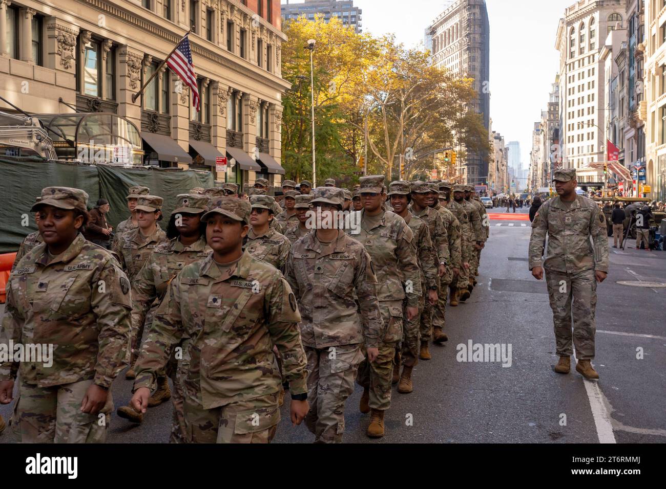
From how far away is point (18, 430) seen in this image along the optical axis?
4352mm

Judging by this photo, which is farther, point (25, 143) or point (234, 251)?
point (25, 143)

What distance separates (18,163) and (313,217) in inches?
419

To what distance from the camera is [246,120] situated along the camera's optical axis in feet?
139

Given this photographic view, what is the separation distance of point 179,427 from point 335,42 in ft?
178

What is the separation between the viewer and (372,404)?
6.30 m

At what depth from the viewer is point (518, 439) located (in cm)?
603

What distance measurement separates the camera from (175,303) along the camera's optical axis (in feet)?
13.6

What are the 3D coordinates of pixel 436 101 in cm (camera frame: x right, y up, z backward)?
(887, 1228, -5916)

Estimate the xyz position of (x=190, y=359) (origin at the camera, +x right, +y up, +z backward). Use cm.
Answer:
(-85, -68, -412)

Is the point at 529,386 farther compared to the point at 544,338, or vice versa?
the point at 544,338

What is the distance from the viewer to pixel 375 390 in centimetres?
630

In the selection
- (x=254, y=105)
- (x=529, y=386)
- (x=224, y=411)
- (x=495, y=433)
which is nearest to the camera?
(x=224, y=411)

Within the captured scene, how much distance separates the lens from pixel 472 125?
65062mm

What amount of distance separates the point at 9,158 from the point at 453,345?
32.0ft

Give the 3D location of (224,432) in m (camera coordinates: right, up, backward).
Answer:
(-0.62, -1.08, -3.95)

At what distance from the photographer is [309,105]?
49.4m

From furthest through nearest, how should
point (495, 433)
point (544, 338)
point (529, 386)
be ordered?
1. point (544, 338)
2. point (529, 386)
3. point (495, 433)

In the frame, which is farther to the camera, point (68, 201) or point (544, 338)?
point (544, 338)

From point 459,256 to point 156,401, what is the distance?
6.33 metres

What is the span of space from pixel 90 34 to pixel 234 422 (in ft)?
86.3

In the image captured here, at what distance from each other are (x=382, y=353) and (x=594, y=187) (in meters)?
69.9

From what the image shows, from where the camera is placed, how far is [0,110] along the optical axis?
69.6ft
